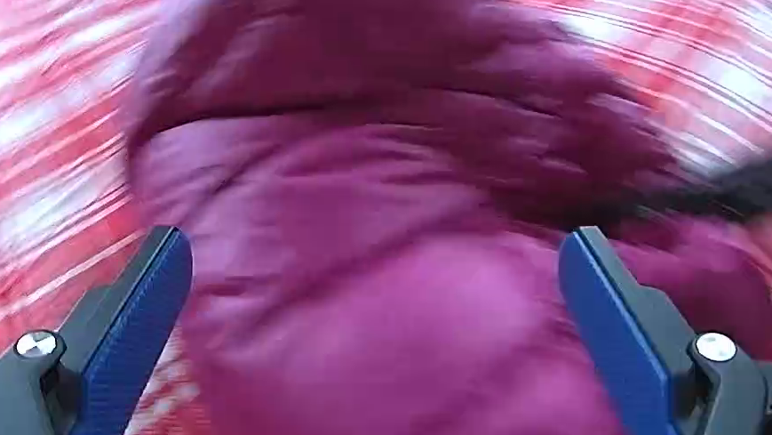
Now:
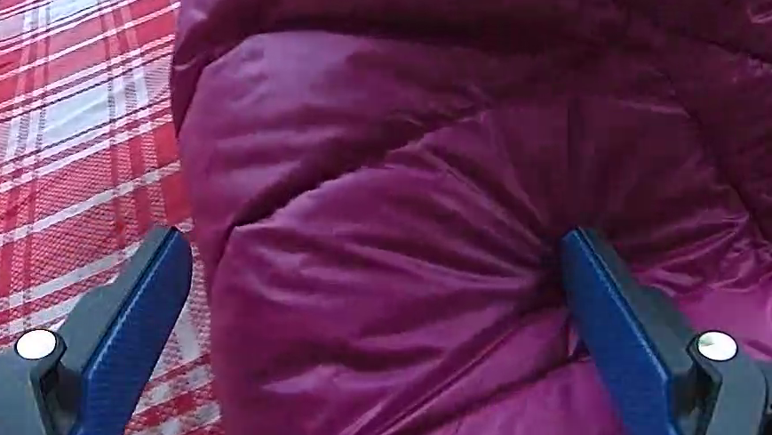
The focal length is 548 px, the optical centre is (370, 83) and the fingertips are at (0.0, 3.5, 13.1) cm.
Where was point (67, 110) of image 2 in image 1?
[32, 214]
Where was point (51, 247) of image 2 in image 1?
[44, 311]
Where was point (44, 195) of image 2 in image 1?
[29, 277]
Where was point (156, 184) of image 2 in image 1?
[118, 253]
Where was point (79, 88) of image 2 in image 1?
[37, 196]
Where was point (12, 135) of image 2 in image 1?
out of view
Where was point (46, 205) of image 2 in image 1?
[32, 284]
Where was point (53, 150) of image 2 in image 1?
[28, 244]
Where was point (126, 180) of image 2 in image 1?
[93, 254]
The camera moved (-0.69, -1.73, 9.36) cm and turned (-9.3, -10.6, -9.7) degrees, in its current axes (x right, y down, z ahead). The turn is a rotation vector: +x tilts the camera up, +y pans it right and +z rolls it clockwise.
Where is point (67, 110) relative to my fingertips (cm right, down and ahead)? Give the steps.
Same point in image 1: (32, 214)
Lens distortion: too large to triangulate
Estimated depth ≈ 29.1 cm
Right of the camera ≈ -18.1 cm
Down from the camera ≈ 1.6 cm
Offset = (right, down, depth) − fingertips = (-18.1, 1.6, 29.1) − (0.0, 3.5, 13.1) = (-18.1, -1.9, 16.0) cm
If I closed now, would that point be between the fingertips? no
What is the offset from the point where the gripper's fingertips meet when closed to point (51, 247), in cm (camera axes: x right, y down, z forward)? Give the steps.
Same point in image 1: (44, 311)
Lens distortion: too large to triangulate
Estimated depth ≈ 20.9 cm
Right of the camera ≈ -14.4 cm
Down from the camera ≈ 7.4 cm
Offset = (right, down, depth) − fingertips = (-14.4, 7.4, 20.9) − (0.0, 3.5, 13.1) = (-14.4, 3.9, 7.8) cm
If I closed now, would that point be between the fingertips? no
